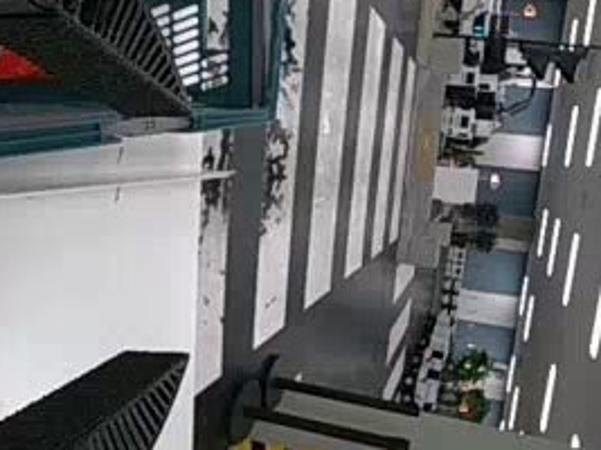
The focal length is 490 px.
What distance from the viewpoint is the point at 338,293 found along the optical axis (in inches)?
160.56

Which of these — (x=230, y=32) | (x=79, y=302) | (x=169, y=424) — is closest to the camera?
(x=230, y=32)

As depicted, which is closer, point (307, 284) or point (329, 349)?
point (307, 284)

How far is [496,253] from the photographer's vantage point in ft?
44.19

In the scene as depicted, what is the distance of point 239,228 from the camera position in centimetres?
232.5

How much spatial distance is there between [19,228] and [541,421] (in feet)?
31.28

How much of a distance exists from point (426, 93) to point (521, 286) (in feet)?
28.78

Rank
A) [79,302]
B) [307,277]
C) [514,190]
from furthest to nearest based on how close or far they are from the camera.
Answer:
[514,190], [307,277], [79,302]

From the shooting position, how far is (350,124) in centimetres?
369.4

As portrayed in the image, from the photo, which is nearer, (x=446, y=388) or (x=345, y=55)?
(x=345, y=55)

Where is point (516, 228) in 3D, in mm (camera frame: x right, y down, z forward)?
(6099, 92, 13134)

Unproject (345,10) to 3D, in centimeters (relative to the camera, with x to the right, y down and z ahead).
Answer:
(31.0, -144.5, 328.1)

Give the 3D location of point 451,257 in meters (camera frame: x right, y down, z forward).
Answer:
(4.432, 0.958, 13.882)

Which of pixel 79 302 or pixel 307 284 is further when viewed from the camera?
pixel 307 284

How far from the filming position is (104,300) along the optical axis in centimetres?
49.2

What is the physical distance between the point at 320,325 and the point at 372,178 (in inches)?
63.34

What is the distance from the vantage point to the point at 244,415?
2541mm

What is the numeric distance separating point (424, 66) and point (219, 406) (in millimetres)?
5112

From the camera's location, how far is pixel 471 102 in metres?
8.58

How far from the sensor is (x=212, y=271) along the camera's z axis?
2.15 m

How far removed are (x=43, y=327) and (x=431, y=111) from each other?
7.27 meters

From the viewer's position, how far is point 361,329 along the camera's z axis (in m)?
5.07

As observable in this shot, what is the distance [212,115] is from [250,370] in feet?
8.17
